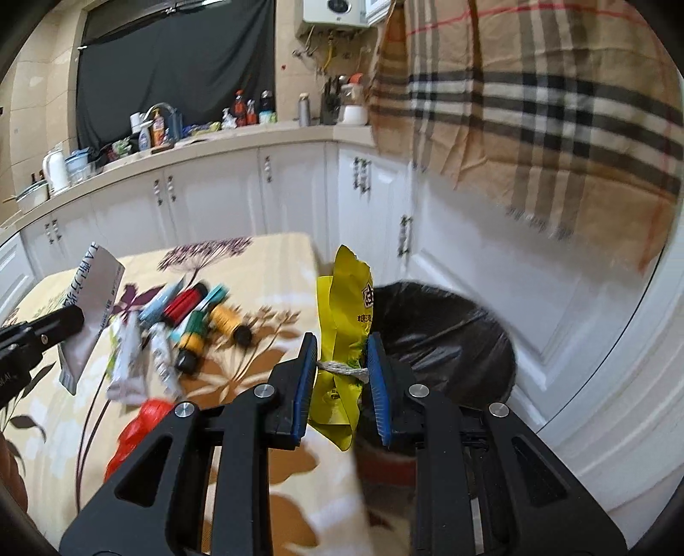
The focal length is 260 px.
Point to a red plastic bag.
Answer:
(137,432)

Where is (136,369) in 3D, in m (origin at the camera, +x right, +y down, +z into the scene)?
(-0.192, 0.088, 0.178)

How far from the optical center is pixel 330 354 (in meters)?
0.117

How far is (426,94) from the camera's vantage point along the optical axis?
0.402m

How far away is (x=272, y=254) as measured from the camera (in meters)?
0.384

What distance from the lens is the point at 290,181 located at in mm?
1107

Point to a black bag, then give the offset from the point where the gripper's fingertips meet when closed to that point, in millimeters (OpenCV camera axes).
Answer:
(449,337), offset (174, 66, 274)

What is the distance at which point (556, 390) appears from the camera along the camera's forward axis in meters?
0.297

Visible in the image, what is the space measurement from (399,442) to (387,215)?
771mm

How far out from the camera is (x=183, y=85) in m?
1.098

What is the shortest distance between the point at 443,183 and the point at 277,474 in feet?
1.839

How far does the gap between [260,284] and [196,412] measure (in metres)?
0.265

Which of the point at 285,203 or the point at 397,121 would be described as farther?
the point at 285,203

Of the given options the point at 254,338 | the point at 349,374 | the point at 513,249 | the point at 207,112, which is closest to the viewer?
the point at 349,374

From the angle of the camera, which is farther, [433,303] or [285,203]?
[285,203]

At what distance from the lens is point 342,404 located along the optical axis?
0.350ft

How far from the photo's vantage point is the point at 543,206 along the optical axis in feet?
0.839

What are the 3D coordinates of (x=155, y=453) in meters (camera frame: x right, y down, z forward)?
(-0.050, 0.048, 0.045)

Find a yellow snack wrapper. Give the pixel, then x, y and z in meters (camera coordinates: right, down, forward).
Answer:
(348, 299), at (0.003, 0.011, 0.126)

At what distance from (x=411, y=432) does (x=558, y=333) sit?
393 millimetres
